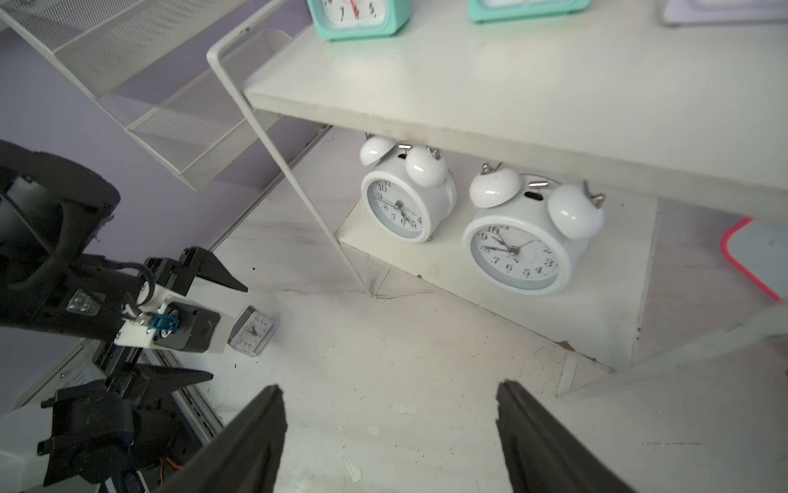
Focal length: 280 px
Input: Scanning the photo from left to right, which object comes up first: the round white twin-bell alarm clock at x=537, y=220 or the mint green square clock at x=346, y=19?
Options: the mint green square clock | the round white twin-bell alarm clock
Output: the mint green square clock
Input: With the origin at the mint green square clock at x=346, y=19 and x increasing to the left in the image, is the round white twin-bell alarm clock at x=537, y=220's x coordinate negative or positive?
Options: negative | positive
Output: negative
